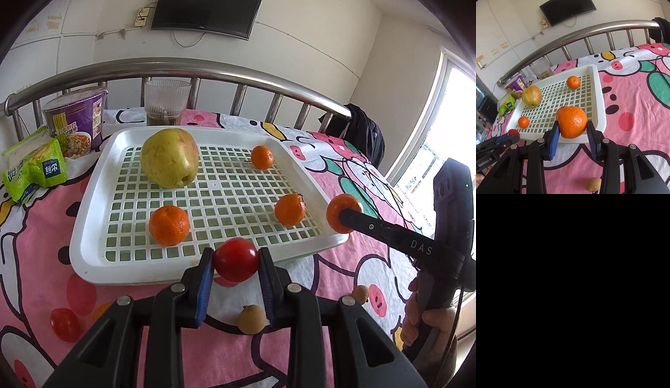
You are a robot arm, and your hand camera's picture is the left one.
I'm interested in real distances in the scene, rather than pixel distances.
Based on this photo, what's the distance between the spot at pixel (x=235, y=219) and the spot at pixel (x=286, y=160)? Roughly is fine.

173 mm.

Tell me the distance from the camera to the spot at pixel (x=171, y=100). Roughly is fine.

263 mm.

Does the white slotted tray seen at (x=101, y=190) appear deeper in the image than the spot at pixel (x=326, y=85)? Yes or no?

No.

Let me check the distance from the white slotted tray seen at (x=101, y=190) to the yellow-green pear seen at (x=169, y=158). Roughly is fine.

89 mm.

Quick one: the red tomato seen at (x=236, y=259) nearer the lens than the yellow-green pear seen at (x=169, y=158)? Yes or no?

Yes.

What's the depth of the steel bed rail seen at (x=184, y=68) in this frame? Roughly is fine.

374 mm.

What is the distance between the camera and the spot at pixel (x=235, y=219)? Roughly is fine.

209 mm.

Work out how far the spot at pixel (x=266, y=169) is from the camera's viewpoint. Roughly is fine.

287 mm.

